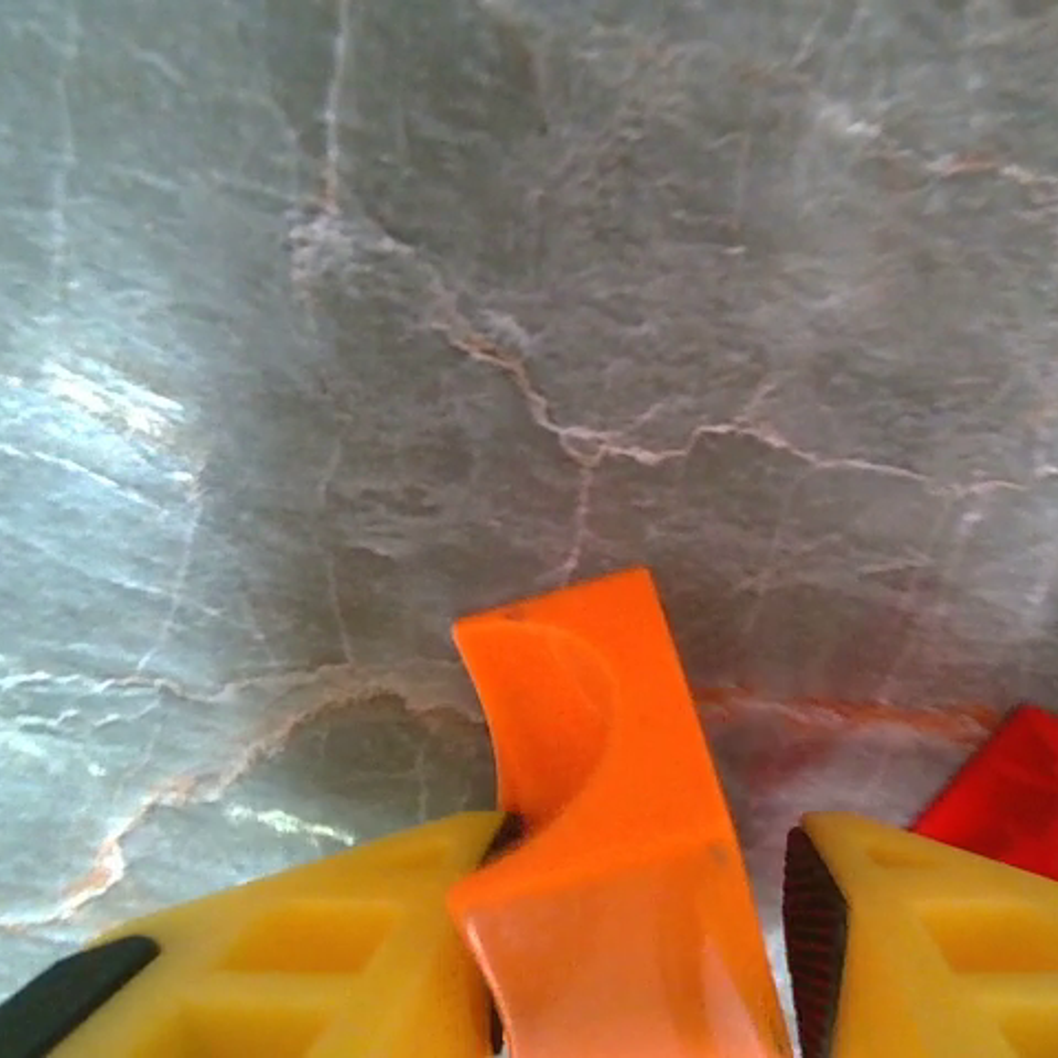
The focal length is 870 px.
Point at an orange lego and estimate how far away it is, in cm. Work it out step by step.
Location: (611, 931)
Edge pixels: (457, 884), (726, 807)
Size in the image = √((726 − 457)² + (884 − 807)²) = 280 px
Actual size ≈ 1.9 cm
Distance from the camera = focal length × actual size / size in the image = 870 × 1.9 / 280 = 5.9 cm
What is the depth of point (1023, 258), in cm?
7.3
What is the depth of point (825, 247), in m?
0.069
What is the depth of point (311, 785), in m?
0.088
